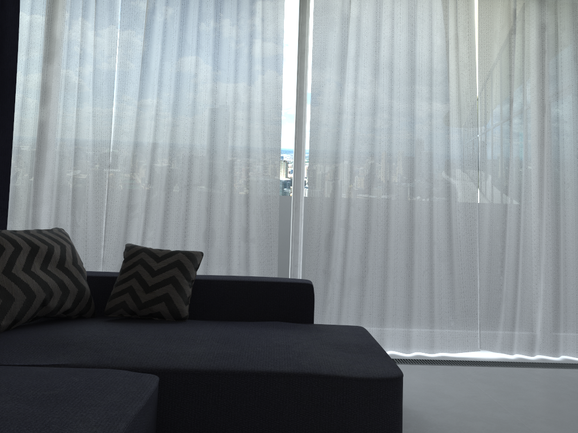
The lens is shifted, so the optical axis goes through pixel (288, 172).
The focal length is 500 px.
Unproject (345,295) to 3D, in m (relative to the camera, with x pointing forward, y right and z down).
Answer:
(3.17, 0.36, 0.79)

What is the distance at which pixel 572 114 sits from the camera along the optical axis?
10.9 ft

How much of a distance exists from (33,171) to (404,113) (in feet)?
8.04

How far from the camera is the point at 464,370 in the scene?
2.85 meters

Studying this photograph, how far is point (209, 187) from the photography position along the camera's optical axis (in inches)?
126

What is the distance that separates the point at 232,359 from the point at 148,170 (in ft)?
5.77

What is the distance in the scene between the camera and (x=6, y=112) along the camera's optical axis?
318cm

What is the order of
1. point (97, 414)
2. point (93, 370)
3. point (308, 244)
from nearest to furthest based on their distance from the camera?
point (97, 414) < point (93, 370) < point (308, 244)

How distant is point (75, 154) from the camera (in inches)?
125

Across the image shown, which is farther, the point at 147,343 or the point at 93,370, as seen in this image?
the point at 147,343

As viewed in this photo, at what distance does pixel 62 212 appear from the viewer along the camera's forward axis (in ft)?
10.5

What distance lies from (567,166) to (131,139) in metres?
2.90

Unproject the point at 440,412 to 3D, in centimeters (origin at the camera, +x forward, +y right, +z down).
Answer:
(218, 66, 106)

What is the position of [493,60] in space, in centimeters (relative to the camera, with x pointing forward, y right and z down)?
(334, 137, -75)

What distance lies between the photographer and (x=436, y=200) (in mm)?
3265

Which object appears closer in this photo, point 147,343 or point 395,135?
point 147,343

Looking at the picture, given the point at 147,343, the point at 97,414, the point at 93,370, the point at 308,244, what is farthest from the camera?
the point at 308,244

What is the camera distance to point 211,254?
10.4 ft

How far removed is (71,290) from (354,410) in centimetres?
140

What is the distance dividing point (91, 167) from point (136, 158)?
1.02 feet

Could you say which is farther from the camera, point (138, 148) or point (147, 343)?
point (138, 148)

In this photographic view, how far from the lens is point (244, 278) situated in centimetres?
260

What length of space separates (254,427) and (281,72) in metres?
2.25
